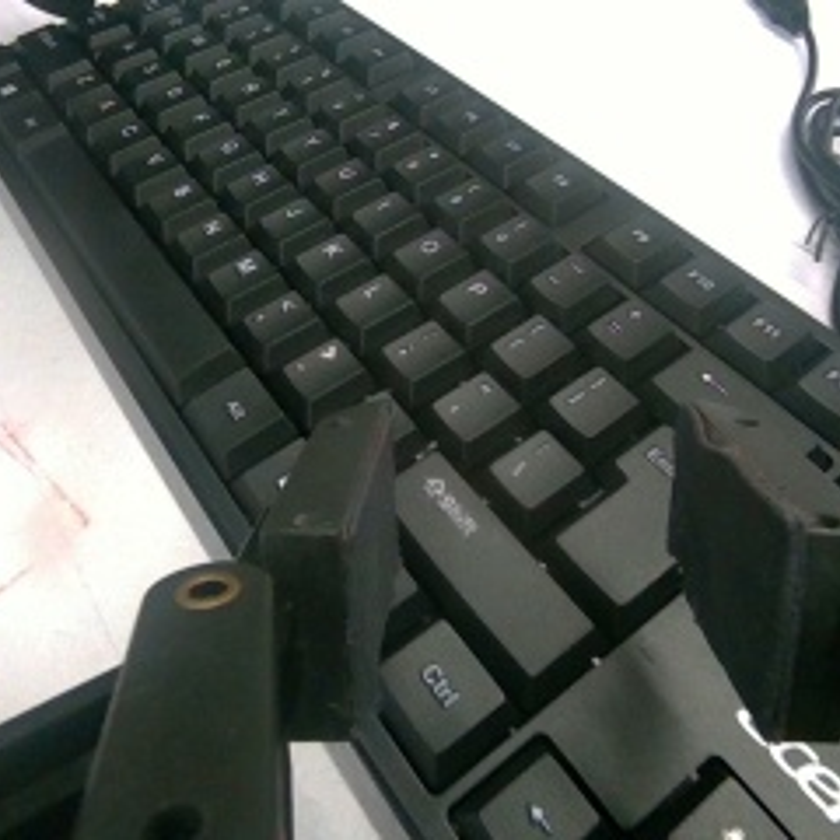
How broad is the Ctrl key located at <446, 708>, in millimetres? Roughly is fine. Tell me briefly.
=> I'd put it at 18 mm.
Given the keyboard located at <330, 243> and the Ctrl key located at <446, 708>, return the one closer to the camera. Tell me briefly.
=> The Ctrl key sits closer.
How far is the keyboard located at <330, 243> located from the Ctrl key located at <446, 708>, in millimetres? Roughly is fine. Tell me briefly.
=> I'd say 113 mm.
